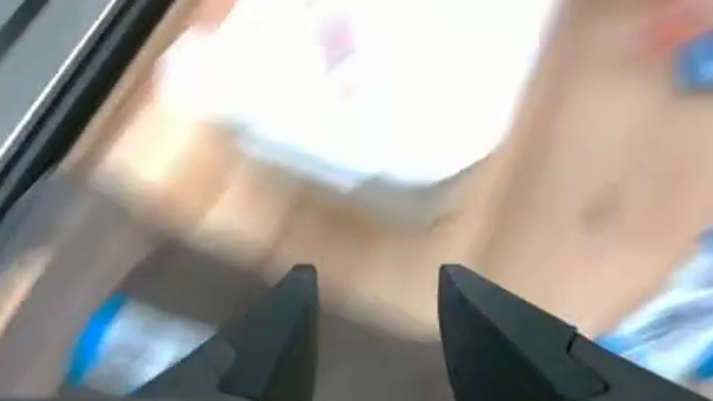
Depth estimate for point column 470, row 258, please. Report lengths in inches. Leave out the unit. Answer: 10.4
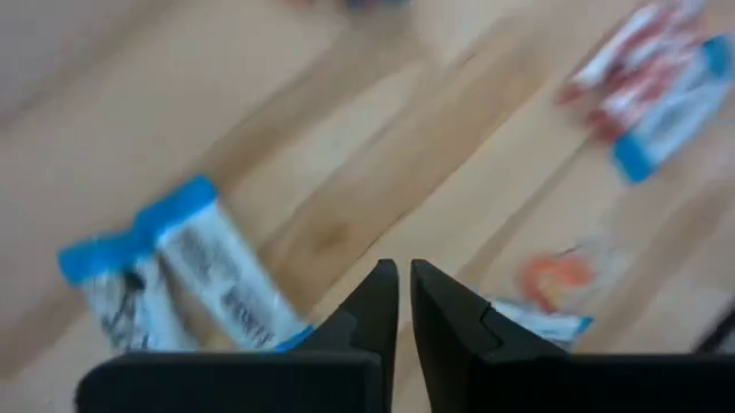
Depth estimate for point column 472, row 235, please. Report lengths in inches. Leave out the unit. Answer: 8.0
